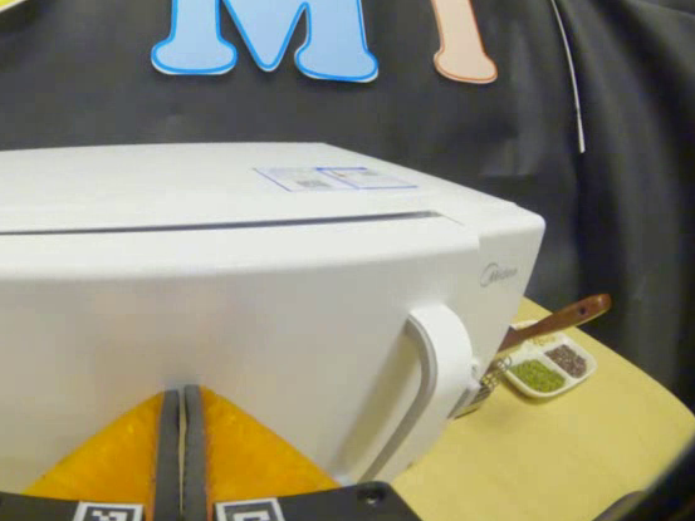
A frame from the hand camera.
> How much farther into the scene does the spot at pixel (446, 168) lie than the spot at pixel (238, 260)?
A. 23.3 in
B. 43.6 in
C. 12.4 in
A. 23.3 in
